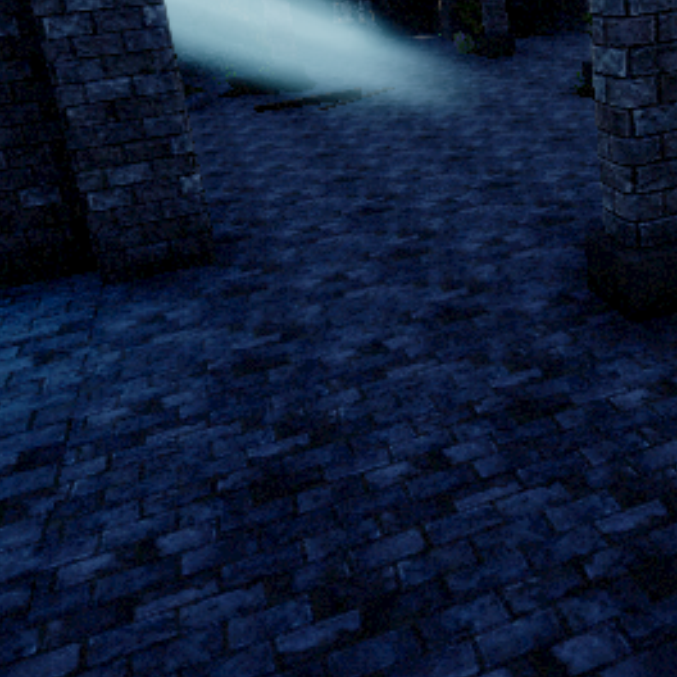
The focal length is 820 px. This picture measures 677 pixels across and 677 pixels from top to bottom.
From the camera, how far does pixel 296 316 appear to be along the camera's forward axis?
6.82 meters

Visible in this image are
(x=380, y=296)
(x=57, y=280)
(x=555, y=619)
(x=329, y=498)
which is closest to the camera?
(x=555, y=619)

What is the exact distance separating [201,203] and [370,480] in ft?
13.8

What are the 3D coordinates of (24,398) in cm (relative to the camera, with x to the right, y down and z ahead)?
(-207, 33, 642)

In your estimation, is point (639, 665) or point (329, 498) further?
point (329, 498)

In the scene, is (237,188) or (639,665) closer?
(639,665)

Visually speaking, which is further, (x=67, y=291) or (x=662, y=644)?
(x=67, y=291)

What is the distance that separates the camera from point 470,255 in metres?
7.36

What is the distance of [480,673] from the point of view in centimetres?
344

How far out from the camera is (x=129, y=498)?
5.03 metres

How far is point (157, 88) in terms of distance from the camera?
755 centimetres

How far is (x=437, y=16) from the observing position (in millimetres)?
24372

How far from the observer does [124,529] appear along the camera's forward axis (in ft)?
15.7

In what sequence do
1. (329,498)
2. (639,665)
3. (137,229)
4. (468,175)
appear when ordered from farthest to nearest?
(468,175), (137,229), (329,498), (639,665)

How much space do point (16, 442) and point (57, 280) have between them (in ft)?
10.0

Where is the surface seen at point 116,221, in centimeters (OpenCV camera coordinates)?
(-194, -113, 799)

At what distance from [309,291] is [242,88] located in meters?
11.9

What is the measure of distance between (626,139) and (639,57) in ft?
1.85

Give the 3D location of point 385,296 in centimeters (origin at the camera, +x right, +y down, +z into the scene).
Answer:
(42, -37, 686)

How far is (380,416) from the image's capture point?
5.24m

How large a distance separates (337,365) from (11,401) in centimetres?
224

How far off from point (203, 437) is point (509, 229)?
3.72 m

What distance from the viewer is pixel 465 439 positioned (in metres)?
4.83
